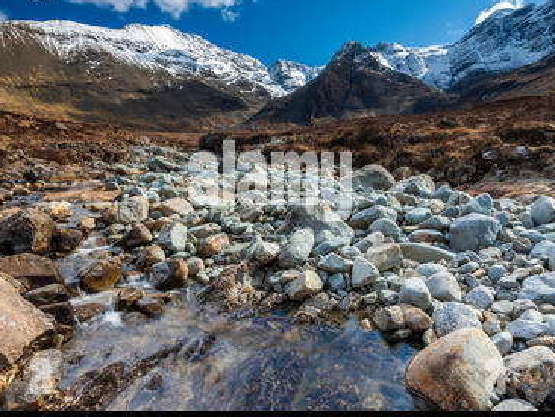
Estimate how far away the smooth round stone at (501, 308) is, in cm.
383.2
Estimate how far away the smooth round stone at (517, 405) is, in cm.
257.4
